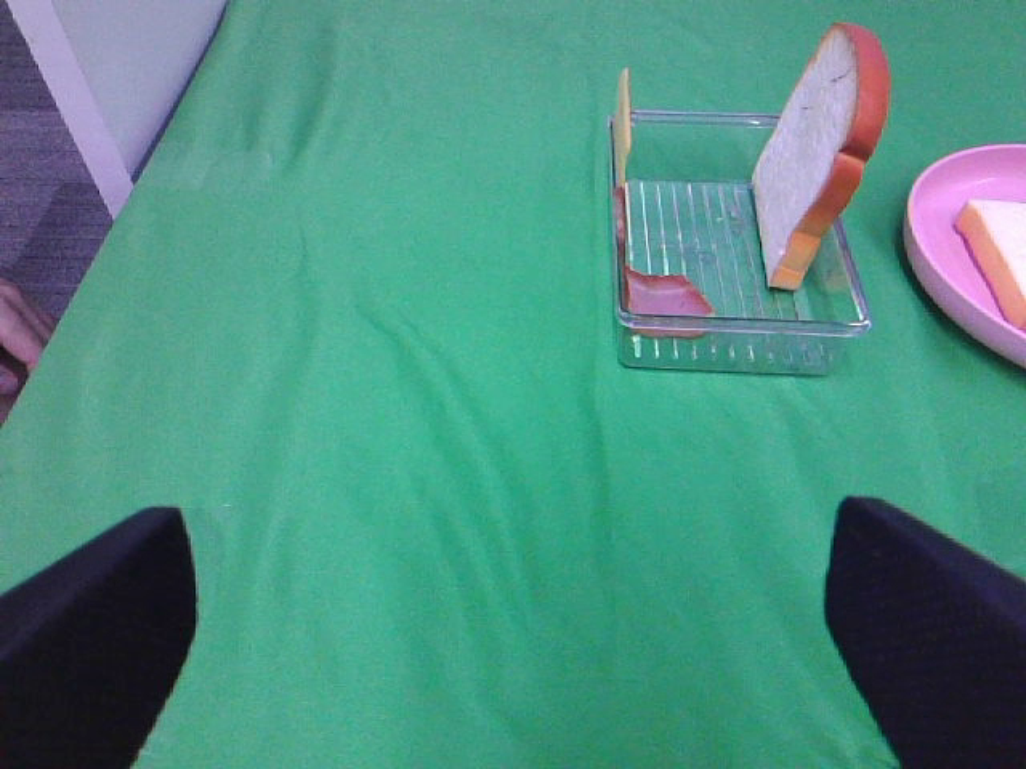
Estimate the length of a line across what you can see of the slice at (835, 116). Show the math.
Real span ≈ 13.9 cm
Edge pixels: (764, 260), (875, 37)
Span in the image = √((875 - 764)² + (260 - 37)²) = 249 px
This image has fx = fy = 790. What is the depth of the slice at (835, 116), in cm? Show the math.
Distance from the camera = focal length × real span / span in the image = 790 × 13.9 / 249 = 44.1 cm
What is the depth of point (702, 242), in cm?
52.7
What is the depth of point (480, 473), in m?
0.412
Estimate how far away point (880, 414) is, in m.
0.441
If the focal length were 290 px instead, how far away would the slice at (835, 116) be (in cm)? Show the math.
Distance from the camera = focal length × real span / span in the image = 290 × 13.9 / 249 = 16.2 cm
